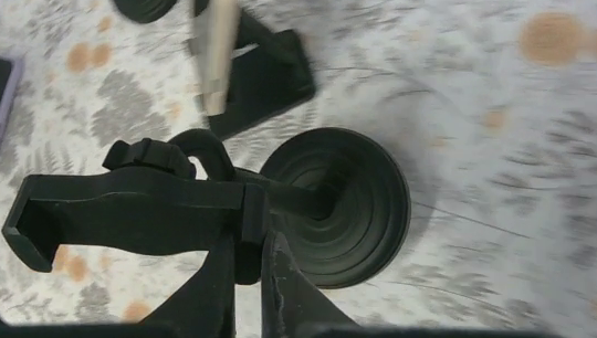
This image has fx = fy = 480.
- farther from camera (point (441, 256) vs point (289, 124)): Point (289, 124)
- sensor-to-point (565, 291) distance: 33cm
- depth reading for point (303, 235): 33cm
